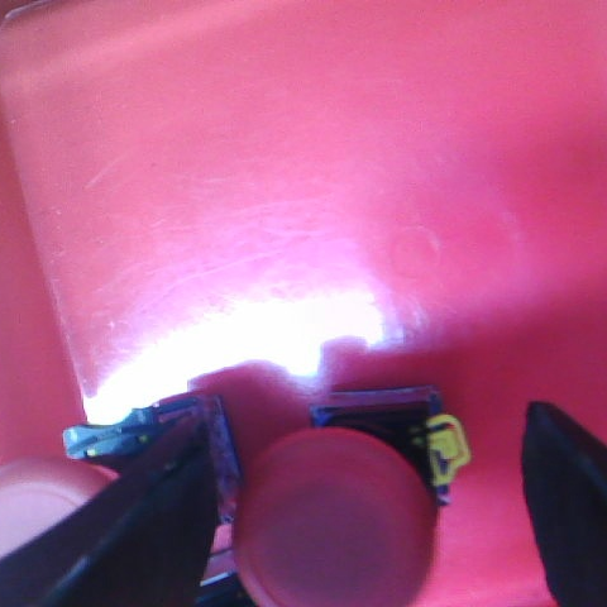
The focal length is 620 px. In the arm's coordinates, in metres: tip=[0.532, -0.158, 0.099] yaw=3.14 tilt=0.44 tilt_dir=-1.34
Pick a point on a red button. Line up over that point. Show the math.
Red button: pixel (333, 516)
Where the gripper would land: (377, 459)
Error right in the image ≈ -0.008 m
Error up in the image ≈ -0.009 m
Image right, in the arm's axes = (cos(yaw), sin(yaw)) = (cos(3.14), sin(3.14)) = (-1.000, 0.002)
Image up, in the arm's axes = (-sin(yaw), cos(yaw)) = (-0.002, -1.000)
Move = error right × image right + error up × image up = -0.008 × (-1.000, 0.002) + (-0.009) × (-0.002, -1.000) = (0.008, 0.009) m
New position = tip + move = (0.532, -0.158) + (0.008, 0.009) = (0.540, -0.149) m
Distance to move = √(0.008² + 0.009²) = 0.012 m
Lined up before moving (within 0.02 m)? 0.012 < 0.02, so yes
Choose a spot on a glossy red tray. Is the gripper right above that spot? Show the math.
Glossy red tray: pixel (342, 191)
Where the gripper would land: (377, 459)
Error right in the image ≈ -0.016 m
Error up in the image ≈ 0.066 m
Image right, in the arm's axes = (cos(yaw), sin(yaw)) = (cos(3.14), sin(3.14)) = (-1.000, 0.002)
Image up, in the arm's axes = (-sin(yaw), cos(yaw)) = (-0.002, -1.000)
Move = error right × image right + error up × image up = -0.016 × (-1.000, 0.002) + 0.066 × (-0.002, -1.000) = (0.016, -0.066) m
New position = tip + move = (0.532, -0.158) + (0.016, -0.066) = (0.548, -0.224) m
Distance to move = √(0.016² + (-0.066)²) = 0.068 m
Lined up (within 0.02 m)? 0.068 ≥ 0.02, so no
